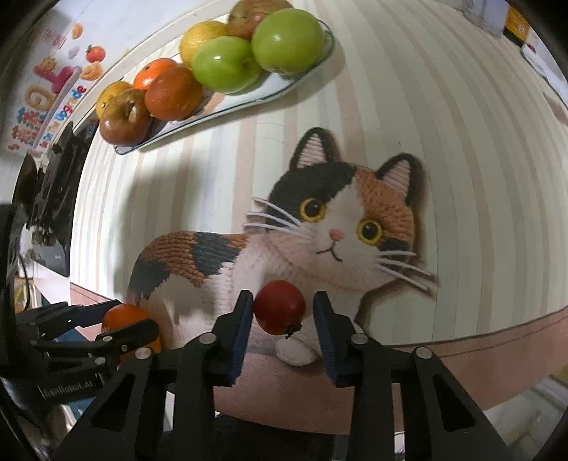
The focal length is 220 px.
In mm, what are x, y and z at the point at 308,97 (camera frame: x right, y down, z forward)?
(21, -117, 150)

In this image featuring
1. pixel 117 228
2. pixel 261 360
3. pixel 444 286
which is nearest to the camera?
pixel 444 286

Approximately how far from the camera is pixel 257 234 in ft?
0.487

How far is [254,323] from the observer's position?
0.464 ft

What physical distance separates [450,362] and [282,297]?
0.416ft

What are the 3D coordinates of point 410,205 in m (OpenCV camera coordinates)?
(0.081, -0.023, 0.121)

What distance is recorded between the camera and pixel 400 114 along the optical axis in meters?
0.128

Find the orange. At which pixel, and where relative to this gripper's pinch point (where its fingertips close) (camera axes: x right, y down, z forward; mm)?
[122,314], offset (-132, 23, 8)

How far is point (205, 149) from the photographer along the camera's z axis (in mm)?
172

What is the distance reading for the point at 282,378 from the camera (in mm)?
132

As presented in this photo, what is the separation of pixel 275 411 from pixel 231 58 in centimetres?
26.7

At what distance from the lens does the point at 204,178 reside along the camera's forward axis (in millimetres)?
168

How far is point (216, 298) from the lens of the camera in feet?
0.500

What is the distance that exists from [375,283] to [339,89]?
15.1cm

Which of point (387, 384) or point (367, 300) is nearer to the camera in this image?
point (387, 384)

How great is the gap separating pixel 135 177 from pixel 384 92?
10.31 inches

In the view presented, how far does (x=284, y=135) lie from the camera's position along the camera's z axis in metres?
0.152

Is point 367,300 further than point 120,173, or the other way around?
point 120,173

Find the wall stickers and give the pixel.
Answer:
[53,92]
